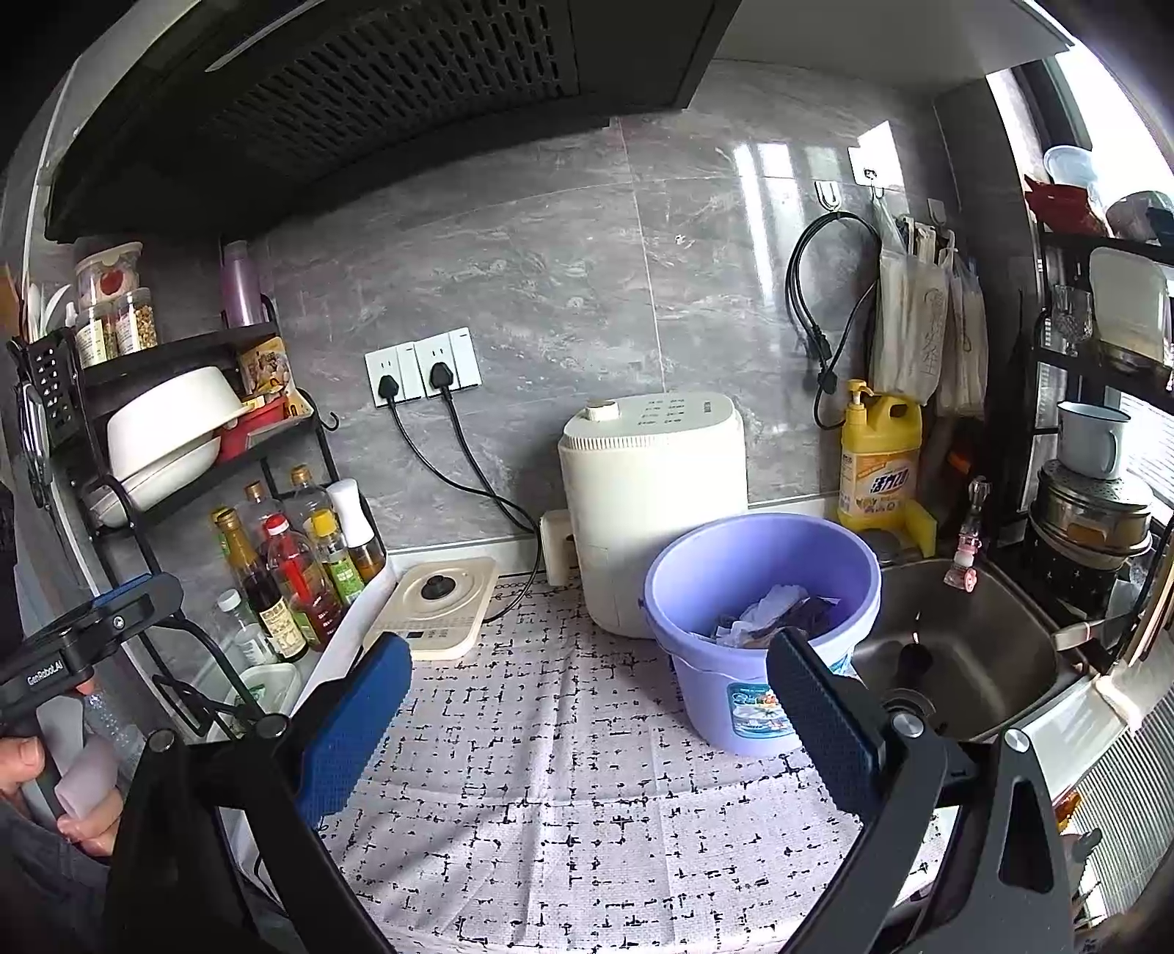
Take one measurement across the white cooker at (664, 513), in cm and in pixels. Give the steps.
Real size ≈ 19.3 cm
Opposite edges: (571, 525), (748, 504)
Size in the image = √((748 - 571)² + (525 - 504)²) = 178 px
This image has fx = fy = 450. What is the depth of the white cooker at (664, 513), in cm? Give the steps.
Distance = focal length × real size / size in the image = 450 × 19.3 / 178 = 48.8 cm
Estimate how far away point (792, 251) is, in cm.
52.8
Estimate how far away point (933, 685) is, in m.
0.483
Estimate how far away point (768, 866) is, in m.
0.244
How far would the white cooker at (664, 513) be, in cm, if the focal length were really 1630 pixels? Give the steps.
Distance = focal length × real size / size in the image = 1630 × 19.3 / 178 = 176.7 cm
